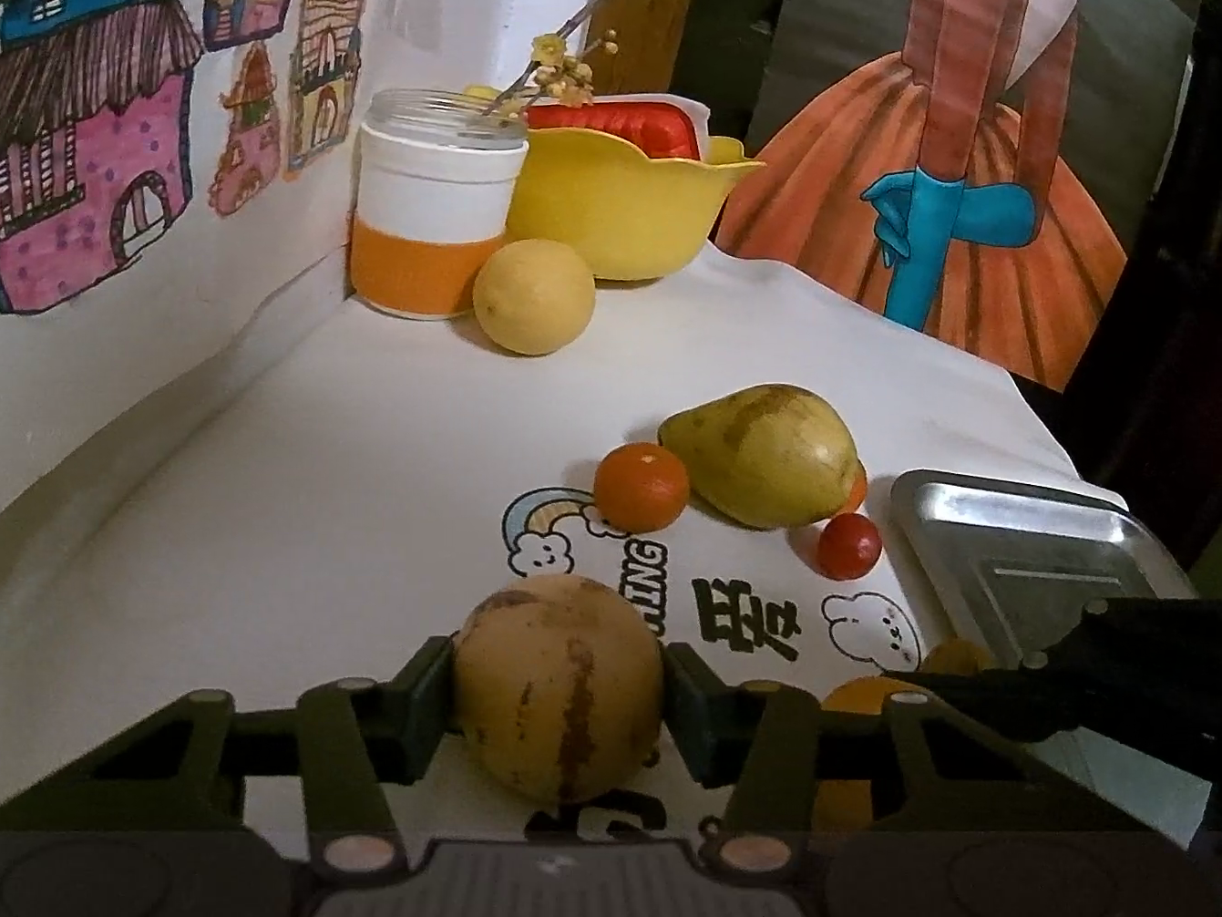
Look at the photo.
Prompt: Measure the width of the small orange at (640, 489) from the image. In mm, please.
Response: 33 millimeters.

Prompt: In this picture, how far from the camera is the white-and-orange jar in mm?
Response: 274 millimeters.

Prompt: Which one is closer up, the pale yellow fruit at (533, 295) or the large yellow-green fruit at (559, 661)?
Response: The large yellow-green fruit.

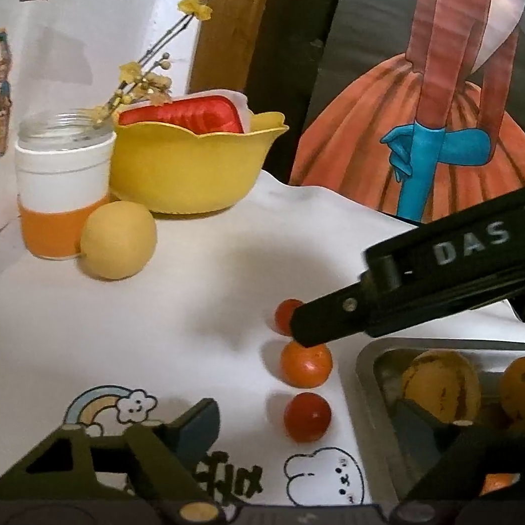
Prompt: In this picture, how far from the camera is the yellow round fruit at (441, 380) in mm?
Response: 190 millimeters.

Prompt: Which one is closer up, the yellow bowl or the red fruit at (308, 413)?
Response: The red fruit.

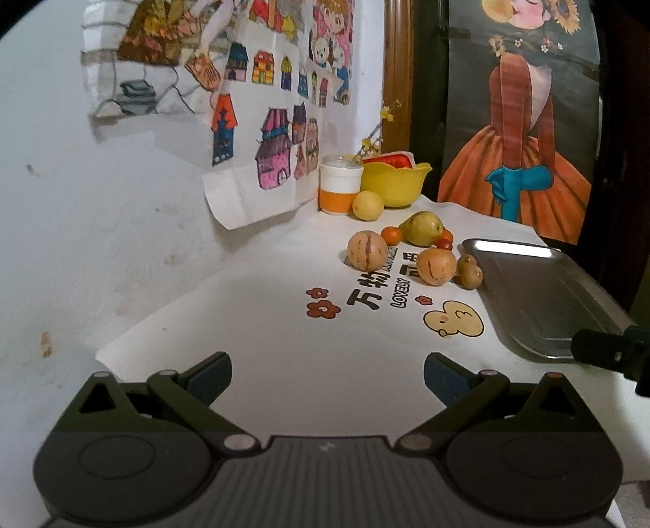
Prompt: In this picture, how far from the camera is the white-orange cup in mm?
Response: 544 millimeters.

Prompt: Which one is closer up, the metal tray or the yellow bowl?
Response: The metal tray.

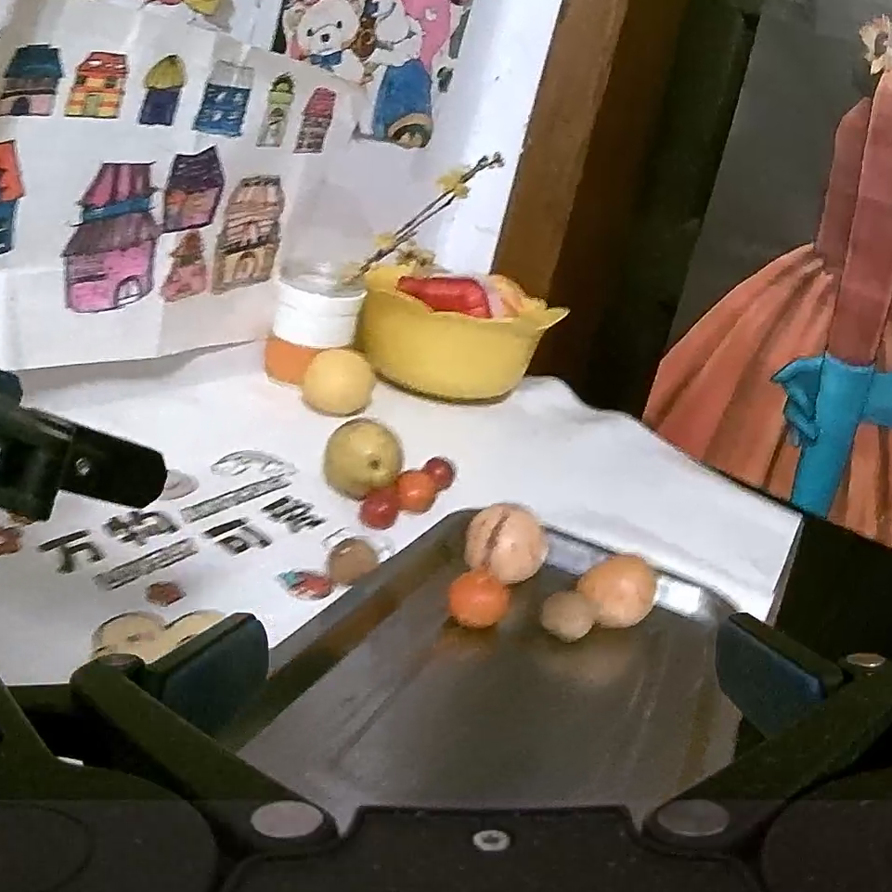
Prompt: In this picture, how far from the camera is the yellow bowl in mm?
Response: 630 millimeters.

